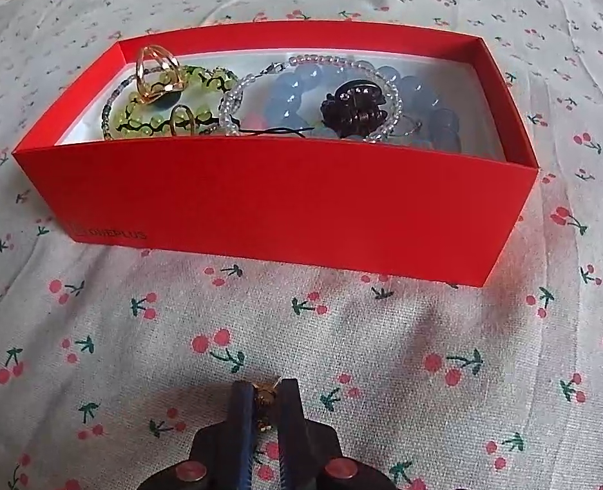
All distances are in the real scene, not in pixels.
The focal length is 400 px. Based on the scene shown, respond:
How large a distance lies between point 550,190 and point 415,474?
0.139m

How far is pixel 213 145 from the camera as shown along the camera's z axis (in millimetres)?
109

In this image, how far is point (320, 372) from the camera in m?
0.122

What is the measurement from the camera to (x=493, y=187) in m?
0.100

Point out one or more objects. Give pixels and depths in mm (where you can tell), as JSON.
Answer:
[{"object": "red box", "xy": [278, 204], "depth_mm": 124}, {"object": "green bead bracelet", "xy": [143, 113]}]

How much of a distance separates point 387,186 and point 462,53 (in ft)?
0.311

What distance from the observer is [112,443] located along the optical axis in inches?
4.31

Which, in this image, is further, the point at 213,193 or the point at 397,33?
the point at 397,33

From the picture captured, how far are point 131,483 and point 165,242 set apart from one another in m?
0.093

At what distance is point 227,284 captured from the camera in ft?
0.470

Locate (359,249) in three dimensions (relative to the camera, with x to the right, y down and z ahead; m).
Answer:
(0.019, 0.001, 0.133)

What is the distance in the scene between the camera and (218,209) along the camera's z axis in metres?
0.131

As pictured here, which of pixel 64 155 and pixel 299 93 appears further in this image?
pixel 299 93

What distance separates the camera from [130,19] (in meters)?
0.301

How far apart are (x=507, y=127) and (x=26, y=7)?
651mm

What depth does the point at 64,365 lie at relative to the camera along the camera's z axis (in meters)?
0.127

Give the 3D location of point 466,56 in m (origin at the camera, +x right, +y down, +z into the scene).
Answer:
(0.074, -0.085, 0.152)

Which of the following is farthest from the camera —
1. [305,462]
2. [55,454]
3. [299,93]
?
[299,93]
